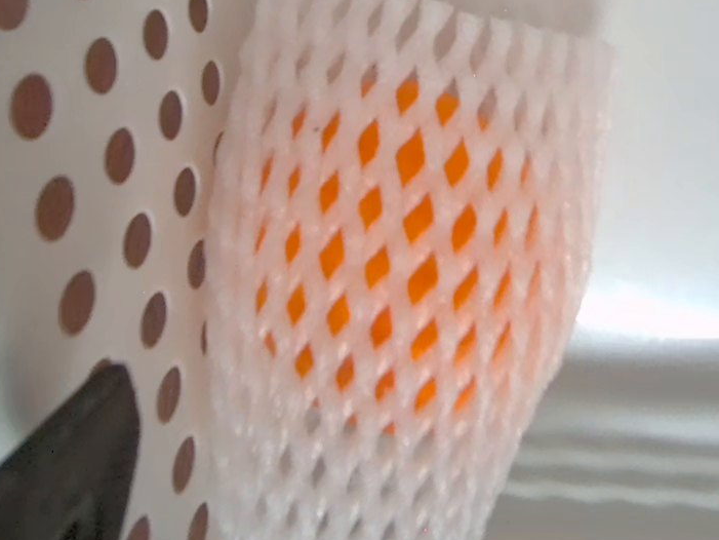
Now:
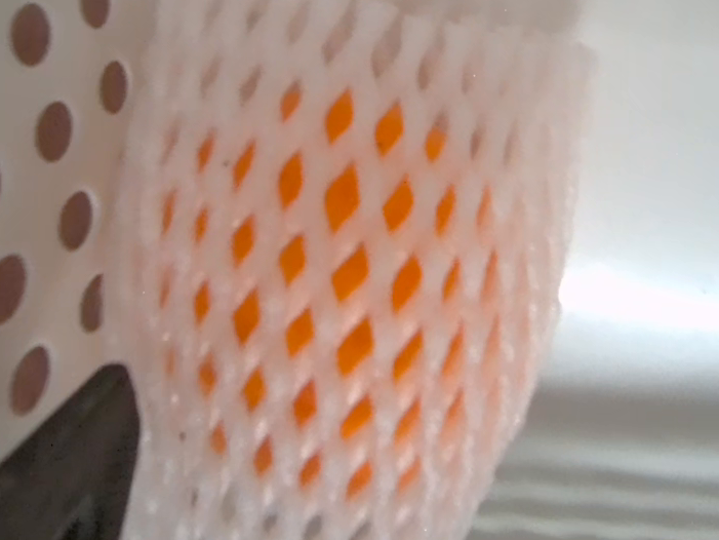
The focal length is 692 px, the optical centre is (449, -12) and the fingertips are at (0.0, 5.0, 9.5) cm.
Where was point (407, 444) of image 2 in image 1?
[465, 363]
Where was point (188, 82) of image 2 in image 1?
[292, 72]
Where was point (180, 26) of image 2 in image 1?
[276, 24]
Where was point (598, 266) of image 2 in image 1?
[622, 245]
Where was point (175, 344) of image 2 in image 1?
[267, 280]
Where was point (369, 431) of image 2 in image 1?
[434, 351]
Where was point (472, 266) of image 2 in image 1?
[517, 216]
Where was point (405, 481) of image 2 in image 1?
[463, 398]
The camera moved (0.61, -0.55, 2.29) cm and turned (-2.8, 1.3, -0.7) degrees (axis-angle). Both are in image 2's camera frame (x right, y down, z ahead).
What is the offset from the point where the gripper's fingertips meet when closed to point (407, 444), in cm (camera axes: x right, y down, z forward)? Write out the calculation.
Same point in image 1: (465, 363)
Lens distortion: small
Corrected for the turn = (465, 363) rotated by (2.8, -1.3, 0.7) degrees = (445, 320)
Parallax in y = 320 − 444 = -124 px
Pixels from centre = 320 − (-12) = 332 px
Depth = (focal length × move down − pixels from centre × move ahead) ÷ parallax = (692 × (-0.55) − 332 × 2.29) ÷ (-124) = (-380.6 − 760.28) ÷ (-124) = -1140.88 ÷ (-124) = 9.2 cm
Right of the camera ≈ -0.6 cm
Down from the camera ≈ 5.7 cm
From the fingertips = (right, down, depth) − fingertips = (-0.6, 5.7, 9.2) − (0.0, 5.0, 9.5) = (-0.6, 0.7, -0.3) cm
Would the fingertips close on that exact spot? yes
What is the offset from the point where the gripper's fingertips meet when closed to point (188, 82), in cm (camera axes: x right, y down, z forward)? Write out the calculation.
Same point in image 1: (292, 72)
Lens distortion: small
Corrected for the turn = (292, 72) rotated by (2.8, -1.3, 0.7) degrees = (275, 36)
Parallax in x = 275 − 188 = 87 px
Pixels from centre = 275 − 449 = -174 px
Depth = (focal length × move right − pixels from centre × move ahead) ÷ parallax = (692 × 0.61 − (-174) × 2.29) ÷ 87 = (422.12 − (-398.46)) ÷ 87 = 820.58 ÷ 87 = 9.4 cm
Right of the camera = (x − centre x) × depth ÷ focal length = (188 − 449) × 9.4 ÷ 692 = -3.5 cm
Down from the camera = (y − centre y) × depth ÷ focal length = (82 − (-12)) × 9.4 ÷ 692 = 1.3 cm
From the fingertips = (right, down, depth) − fingertips = (-3.5, 1.3, 9.4) − (0.0, 5.0, 9.5) = (-3.5, -3.7, -0.1) cm
Would the fingertips close on that exact spot? no
